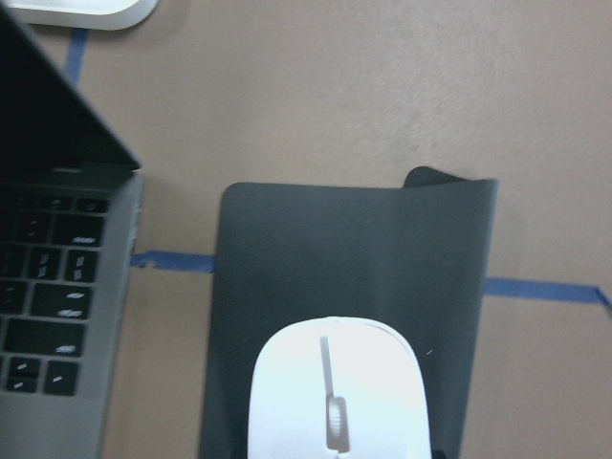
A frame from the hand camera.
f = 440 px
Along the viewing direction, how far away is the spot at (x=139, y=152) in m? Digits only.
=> 0.251
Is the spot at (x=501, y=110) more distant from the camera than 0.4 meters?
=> no
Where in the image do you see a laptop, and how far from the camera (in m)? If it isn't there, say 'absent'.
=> (x=57, y=286), 0.228 meters
